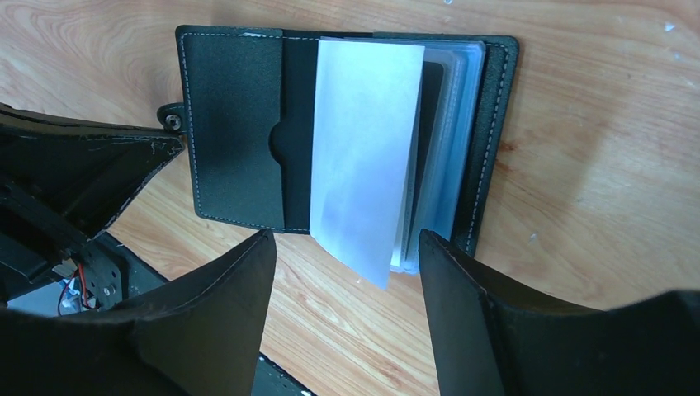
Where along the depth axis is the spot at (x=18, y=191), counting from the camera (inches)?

Depth: 6.2 inches.

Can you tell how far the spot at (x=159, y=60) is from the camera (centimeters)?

I'd say 22.6 centimeters.

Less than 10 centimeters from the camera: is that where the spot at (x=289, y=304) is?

No

